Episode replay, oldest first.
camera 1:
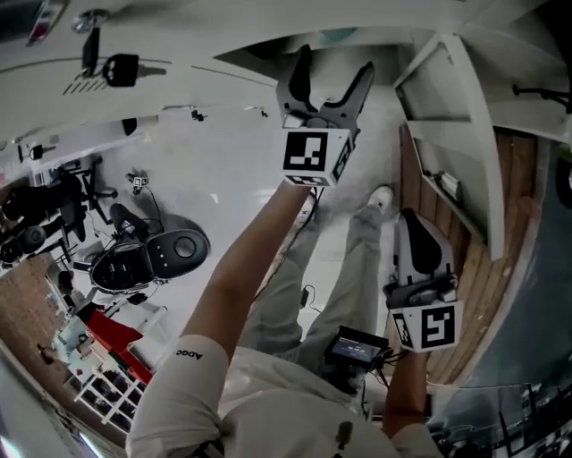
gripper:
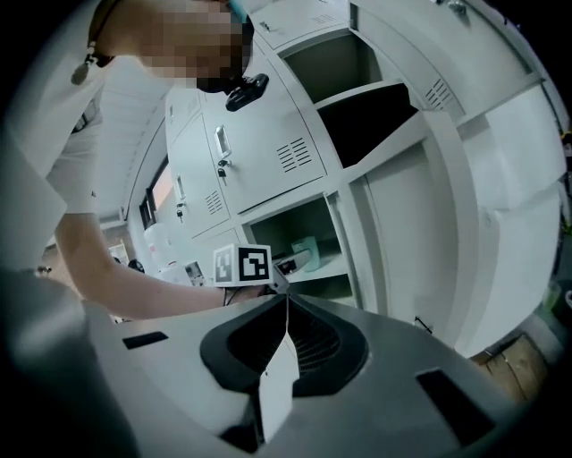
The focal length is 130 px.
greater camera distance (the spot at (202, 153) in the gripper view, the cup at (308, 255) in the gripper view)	the spot at (202, 153) in the gripper view
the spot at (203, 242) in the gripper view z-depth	448 millimetres
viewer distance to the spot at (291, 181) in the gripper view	291 millimetres
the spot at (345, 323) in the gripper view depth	63 millimetres
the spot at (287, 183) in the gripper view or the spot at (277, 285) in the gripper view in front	the spot at (277, 285) in the gripper view
